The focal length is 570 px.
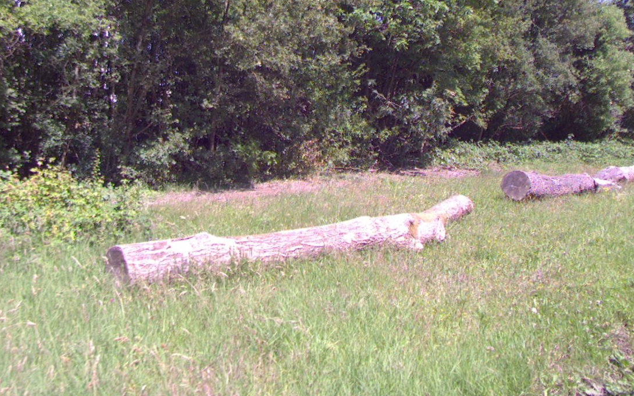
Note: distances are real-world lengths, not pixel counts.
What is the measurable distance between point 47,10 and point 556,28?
20895 mm

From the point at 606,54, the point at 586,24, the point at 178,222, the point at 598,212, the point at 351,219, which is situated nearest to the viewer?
the point at 178,222

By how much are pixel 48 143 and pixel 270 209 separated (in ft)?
20.6

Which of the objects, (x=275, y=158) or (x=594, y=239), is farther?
(x=275, y=158)

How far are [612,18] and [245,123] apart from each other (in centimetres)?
2062

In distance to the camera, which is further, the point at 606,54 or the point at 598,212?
the point at 606,54

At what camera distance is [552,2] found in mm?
23092

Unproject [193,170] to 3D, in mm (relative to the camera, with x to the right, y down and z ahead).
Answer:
(-2908, -614, 13290)

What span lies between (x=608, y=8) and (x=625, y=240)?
23.4m

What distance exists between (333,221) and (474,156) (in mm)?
13245

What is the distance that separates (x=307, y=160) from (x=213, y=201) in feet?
14.2

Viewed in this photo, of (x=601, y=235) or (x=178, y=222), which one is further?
(x=601, y=235)

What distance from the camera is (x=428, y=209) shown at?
8038mm

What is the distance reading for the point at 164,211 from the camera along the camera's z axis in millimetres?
7097

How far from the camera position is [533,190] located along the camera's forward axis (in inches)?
429

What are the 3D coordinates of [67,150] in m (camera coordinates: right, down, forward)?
(-5.29, -0.93, 11.64)

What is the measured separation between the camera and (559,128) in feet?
103

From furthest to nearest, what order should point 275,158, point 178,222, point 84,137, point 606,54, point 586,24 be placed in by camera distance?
point 606,54 → point 586,24 → point 275,158 → point 84,137 → point 178,222

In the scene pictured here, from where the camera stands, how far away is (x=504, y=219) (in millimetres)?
9365

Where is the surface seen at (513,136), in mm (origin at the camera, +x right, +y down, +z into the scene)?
(8923, -2777, 27573)

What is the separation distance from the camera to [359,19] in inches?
557

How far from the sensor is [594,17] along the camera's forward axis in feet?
80.3

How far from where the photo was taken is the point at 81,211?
6374mm
